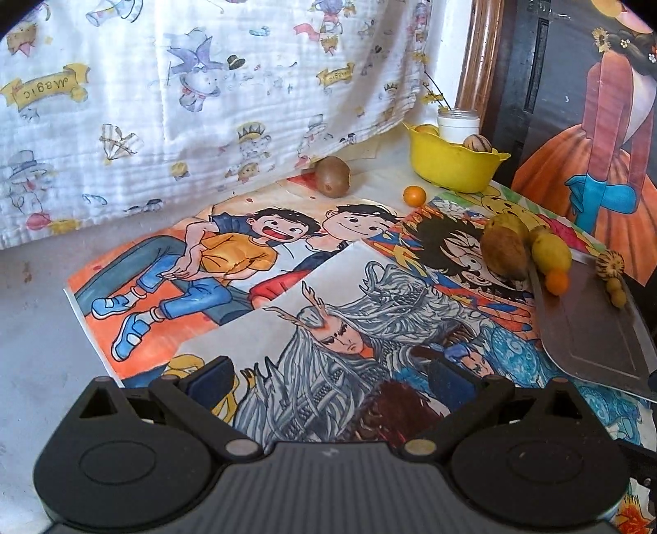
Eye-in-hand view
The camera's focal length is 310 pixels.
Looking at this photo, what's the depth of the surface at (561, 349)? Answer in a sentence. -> The surface at (561, 349) sits 0.226 m from the camera.
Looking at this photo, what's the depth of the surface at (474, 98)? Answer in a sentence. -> The surface at (474, 98) sits 0.542 m from the camera.
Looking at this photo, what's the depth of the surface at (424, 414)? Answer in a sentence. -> The surface at (424, 414) sits 0.160 m from the camera.
